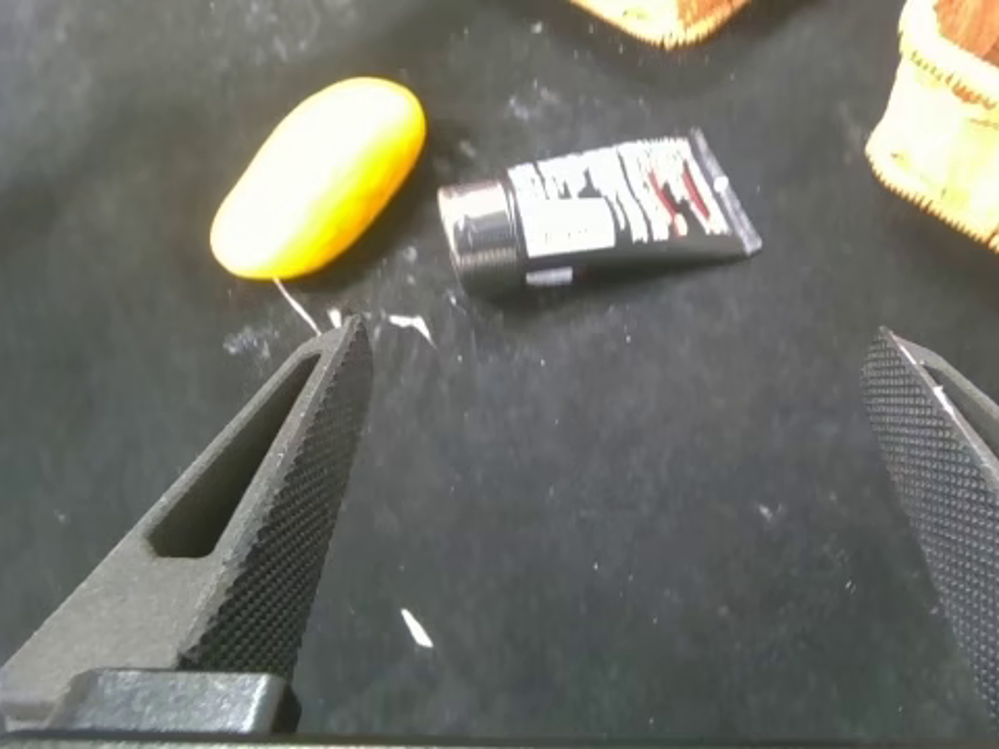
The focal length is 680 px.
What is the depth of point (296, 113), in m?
0.327
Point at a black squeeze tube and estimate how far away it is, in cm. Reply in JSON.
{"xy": [619, 207], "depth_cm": 28.4}
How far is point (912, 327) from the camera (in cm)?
26.2
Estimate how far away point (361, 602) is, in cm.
26.4
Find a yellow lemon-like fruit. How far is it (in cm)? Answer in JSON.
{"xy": [331, 165], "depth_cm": 31.0}
